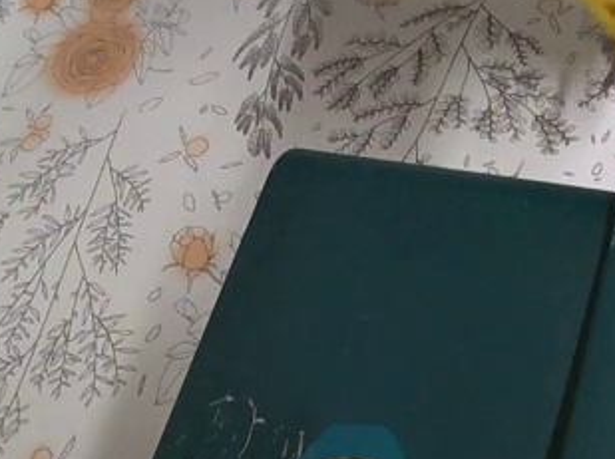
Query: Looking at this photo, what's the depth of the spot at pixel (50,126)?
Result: 34.3 cm
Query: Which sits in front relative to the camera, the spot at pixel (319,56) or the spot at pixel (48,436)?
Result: the spot at pixel (48,436)
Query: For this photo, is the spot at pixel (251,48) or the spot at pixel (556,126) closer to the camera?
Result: the spot at pixel (556,126)
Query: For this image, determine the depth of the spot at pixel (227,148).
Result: 31.5 cm
